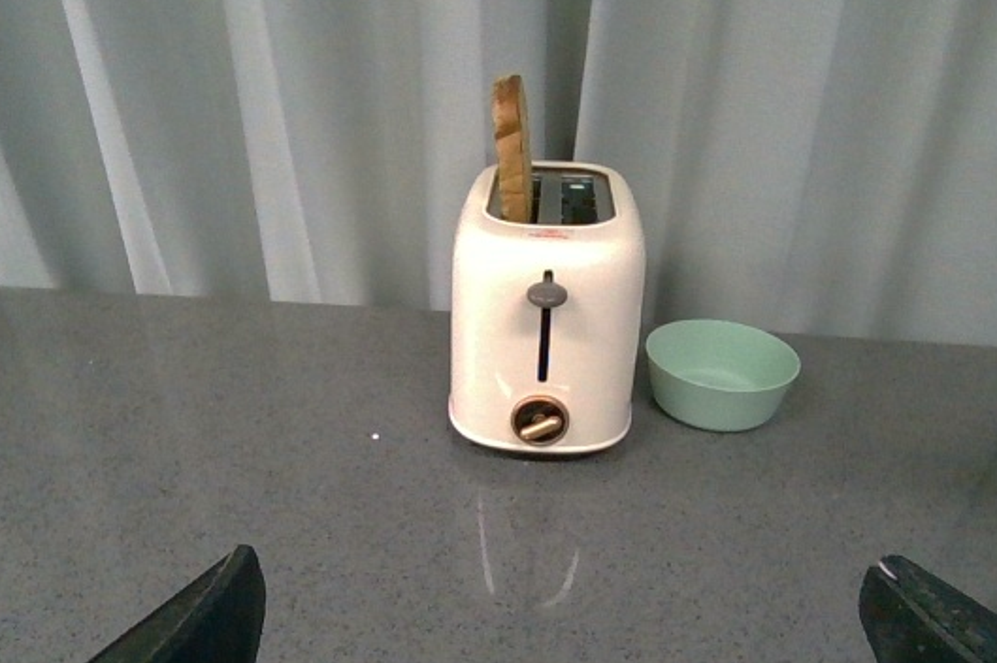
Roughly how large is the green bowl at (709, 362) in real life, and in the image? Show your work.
Real size ≈ 11.3 cm
Edges: (651, 375), (796, 375)
Size in the image = 796 − 651 = 145 px
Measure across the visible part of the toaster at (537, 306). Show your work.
Real size ≈ 12.1 cm
Edges: (453, 304), (640, 310)
Size in the image = √((640 − 453)² + (310 − 304)²) = 187 px
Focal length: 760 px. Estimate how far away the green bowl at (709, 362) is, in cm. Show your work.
Depth = focal length × real size / size in the image = 760 × 11.3 / 145 = 59.2 cm
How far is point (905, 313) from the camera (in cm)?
72.8
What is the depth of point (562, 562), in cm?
45.7
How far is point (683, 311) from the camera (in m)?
0.756
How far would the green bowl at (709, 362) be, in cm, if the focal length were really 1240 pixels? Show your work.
Depth = focal length × real size / size in the image = 1240 × 11.3 / 145 = 96.6 cm
